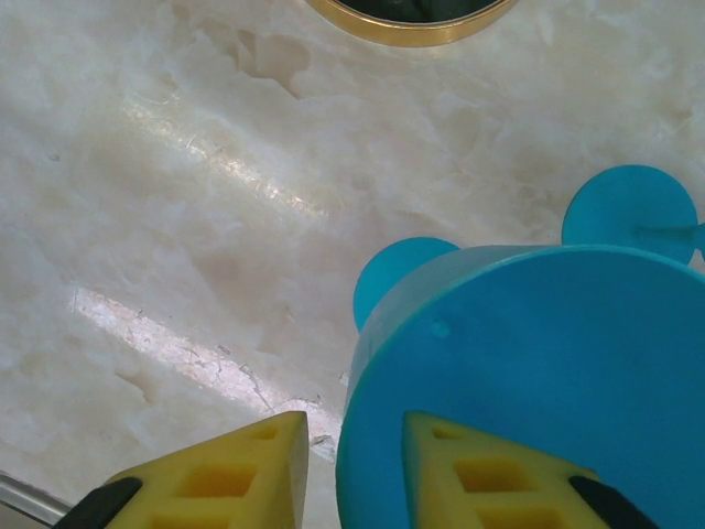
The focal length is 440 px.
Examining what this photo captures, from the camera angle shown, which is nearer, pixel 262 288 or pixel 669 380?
pixel 669 380

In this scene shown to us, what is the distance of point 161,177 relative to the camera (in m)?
0.23

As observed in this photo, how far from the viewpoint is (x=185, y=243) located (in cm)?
23.5

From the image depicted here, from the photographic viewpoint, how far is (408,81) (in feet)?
0.75

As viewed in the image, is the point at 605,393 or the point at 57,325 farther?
the point at 57,325

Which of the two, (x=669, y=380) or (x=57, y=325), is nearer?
(x=669, y=380)

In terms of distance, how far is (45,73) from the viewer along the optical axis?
0.23 metres

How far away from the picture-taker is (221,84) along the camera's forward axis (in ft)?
0.74

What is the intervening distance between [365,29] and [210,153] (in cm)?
10.2

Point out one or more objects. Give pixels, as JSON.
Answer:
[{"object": "blue wine glass", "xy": [529, 376]}]

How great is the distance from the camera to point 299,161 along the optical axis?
0.23 meters

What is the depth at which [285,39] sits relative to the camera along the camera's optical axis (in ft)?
0.74

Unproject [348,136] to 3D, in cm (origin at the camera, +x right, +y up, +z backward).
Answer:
(-0.2, 7.1, -23.0)

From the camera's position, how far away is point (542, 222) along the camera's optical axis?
23.6 centimetres

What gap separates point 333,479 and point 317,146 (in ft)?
0.62

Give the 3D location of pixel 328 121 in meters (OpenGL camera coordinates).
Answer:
(-0.013, 0.078, -0.229)

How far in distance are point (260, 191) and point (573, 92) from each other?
175 millimetres

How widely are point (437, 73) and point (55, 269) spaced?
232mm
